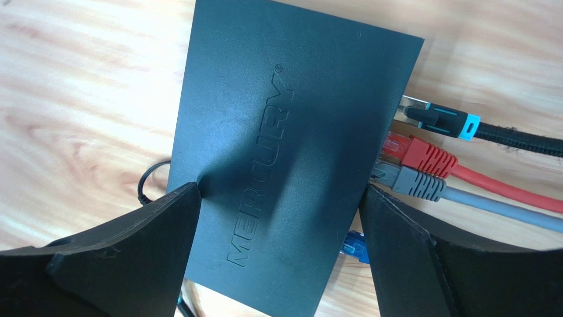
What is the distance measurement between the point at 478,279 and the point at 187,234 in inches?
4.41

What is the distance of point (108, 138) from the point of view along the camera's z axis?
0.193m

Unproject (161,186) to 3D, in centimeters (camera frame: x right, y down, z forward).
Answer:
(-7.9, 1.9, 19.3)

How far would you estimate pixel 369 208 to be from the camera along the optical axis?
128 mm

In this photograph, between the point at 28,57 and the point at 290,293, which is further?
the point at 28,57

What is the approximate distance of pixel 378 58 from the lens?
4.59 inches

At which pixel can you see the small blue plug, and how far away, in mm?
[353,248], 151 mm

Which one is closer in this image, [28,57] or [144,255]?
[144,255]

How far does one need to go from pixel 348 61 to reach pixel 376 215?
6.6cm

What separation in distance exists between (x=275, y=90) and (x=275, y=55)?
0.015m

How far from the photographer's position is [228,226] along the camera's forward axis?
6.05 inches

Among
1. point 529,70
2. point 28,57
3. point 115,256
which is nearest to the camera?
point 115,256

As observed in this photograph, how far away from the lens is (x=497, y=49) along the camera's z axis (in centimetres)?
12.8

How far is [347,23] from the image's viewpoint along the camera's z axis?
0.381 ft

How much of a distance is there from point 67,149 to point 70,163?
1.1cm

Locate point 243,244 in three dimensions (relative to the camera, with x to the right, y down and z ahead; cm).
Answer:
(-1.9, 4.7, 15.4)

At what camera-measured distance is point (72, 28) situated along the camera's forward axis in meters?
0.176

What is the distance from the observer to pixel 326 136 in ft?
0.425

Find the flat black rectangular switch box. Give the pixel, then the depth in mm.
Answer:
[291, 99], 129 mm
